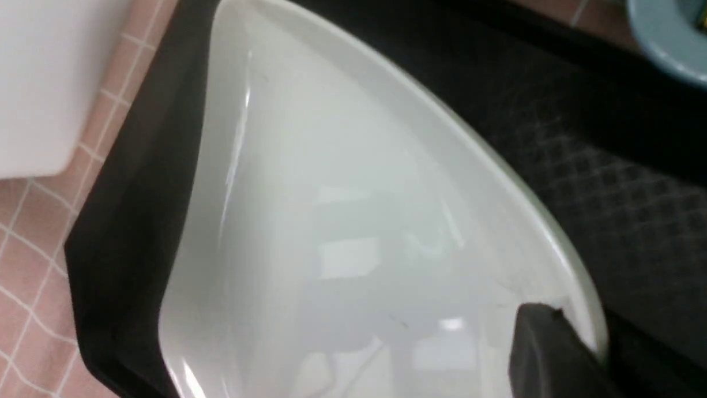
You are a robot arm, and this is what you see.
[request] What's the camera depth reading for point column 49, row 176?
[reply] Around 14.1 in.
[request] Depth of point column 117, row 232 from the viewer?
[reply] Around 12.3 in.
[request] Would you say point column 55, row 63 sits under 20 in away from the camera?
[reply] Yes.
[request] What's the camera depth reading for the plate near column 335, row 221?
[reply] Around 10.8 in.
